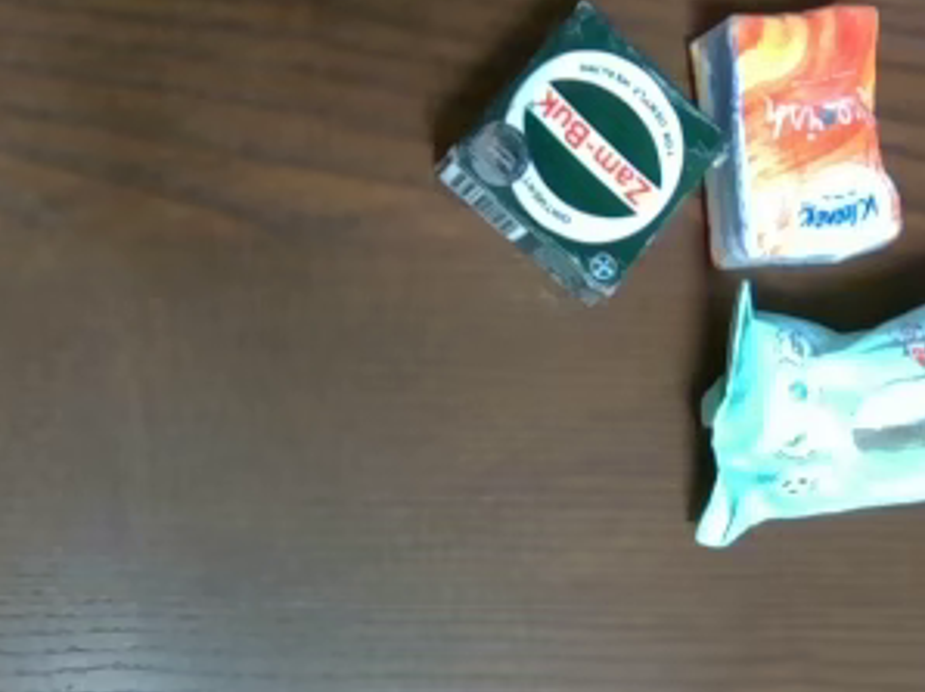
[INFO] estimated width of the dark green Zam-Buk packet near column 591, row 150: 2.4 in.
